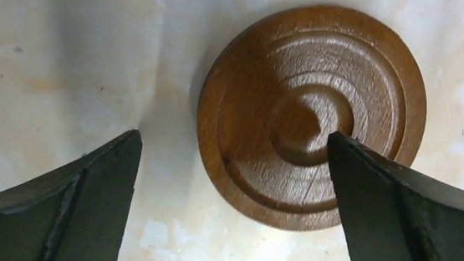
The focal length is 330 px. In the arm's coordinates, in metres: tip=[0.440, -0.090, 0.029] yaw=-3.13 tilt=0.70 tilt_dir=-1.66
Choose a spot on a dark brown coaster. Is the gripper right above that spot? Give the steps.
Dark brown coaster: at (310, 73)
Where the gripper would land: (234, 138)
Gap right in the image ≈ 0.035 m
Gap up in the image ≈ 0.030 m
Image right, in the arm's axes = (cos(yaw), sin(yaw)) = (cos(-3.13), sin(-3.13)) = (-1.000, -0.012)
Image up, in the arm's axes = (-sin(yaw), cos(yaw)) = (0.012, -1.000)
Move = gap right × image right + gap up × image up = 0.035 × (-1.000, -0.012) + 0.030 × (0.012, -1.000) = (-0.035, -0.030) m
New position = tip + move = (0.440, -0.090) + (-0.035, -0.030) = (0.405, -0.120) m
Distance to move = √((-0.035)² + (-0.030)²) = 0.046 m
Lined up (within 0.02 m)? 0.046 ≥ 0.02, so no
